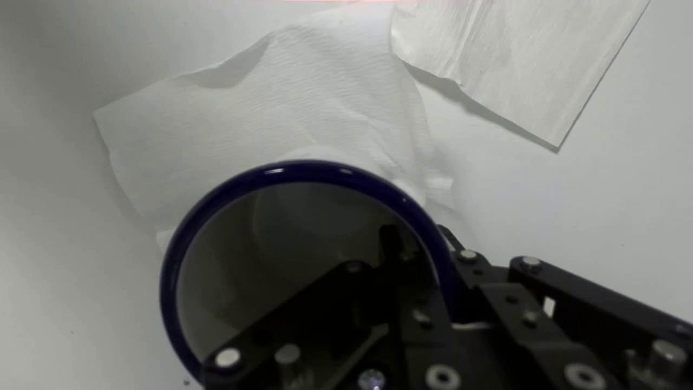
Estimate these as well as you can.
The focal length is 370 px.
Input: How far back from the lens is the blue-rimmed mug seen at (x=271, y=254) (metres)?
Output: ~0.20 metres
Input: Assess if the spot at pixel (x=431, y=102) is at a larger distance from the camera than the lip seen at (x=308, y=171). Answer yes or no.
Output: yes
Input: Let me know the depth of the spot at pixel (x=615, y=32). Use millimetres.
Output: ~205 millimetres
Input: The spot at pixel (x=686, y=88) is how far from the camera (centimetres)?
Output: ~22 centimetres
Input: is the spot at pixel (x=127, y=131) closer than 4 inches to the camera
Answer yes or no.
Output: no
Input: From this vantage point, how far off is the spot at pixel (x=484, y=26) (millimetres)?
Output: ~201 millimetres
